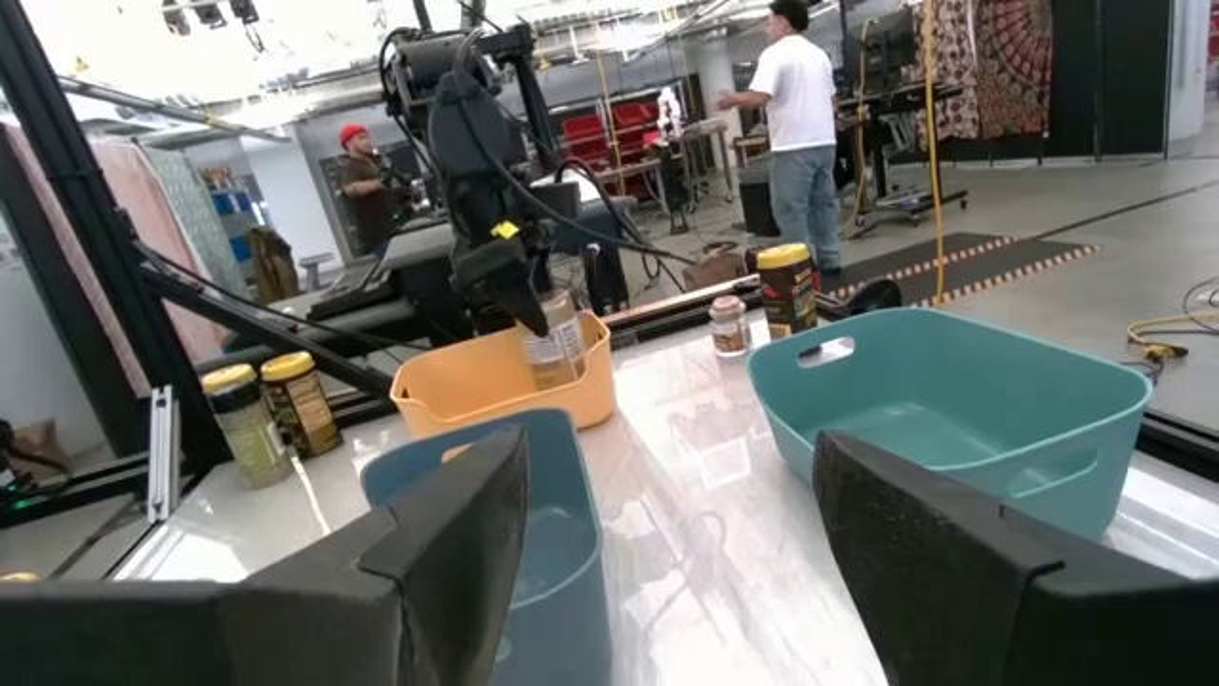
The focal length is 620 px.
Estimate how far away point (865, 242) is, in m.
3.73
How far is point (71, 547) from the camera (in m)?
0.62
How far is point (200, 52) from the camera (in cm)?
364.5
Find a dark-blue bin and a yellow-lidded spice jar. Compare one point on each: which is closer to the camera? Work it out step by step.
Dark-blue bin: pixel (557, 629), depth ≈ 27.3 cm
Yellow-lidded spice jar: pixel (290, 372), depth ≈ 64.9 cm
Comparison: 27.3 < 64.9
Closer: dark-blue bin
